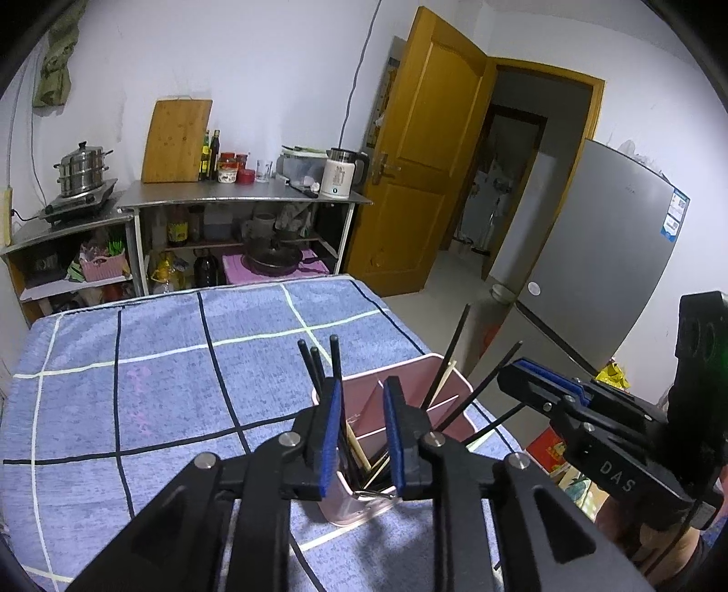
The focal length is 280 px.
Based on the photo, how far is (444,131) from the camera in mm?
1387

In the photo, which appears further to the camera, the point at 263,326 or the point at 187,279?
the point at 187,279

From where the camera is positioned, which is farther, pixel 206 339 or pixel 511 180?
pixel 511 180

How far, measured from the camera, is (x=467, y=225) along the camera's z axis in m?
3.480

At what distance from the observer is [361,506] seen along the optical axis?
19.1 cm

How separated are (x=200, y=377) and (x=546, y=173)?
119.81 inches

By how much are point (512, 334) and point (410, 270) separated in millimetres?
1066

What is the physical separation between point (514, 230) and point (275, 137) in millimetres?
2458

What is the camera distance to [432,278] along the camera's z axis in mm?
2537

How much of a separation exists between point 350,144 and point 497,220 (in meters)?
2.925

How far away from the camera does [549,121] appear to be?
1.798m

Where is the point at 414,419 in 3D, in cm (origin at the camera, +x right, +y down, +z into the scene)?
(1.9, 3.7, 9.2)

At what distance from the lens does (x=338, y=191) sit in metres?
1.215

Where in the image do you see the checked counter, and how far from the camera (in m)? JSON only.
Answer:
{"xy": [159, 373], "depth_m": 0.313}

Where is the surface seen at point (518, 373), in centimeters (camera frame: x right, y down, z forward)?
(9.3, 3.6, 14.4)

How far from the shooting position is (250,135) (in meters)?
1.182

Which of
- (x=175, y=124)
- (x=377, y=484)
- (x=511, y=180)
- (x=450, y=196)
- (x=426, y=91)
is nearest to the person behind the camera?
(x=377, y=484)

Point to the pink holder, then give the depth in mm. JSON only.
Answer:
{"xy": [416, 381], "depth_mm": 286}

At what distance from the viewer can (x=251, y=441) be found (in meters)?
0.283
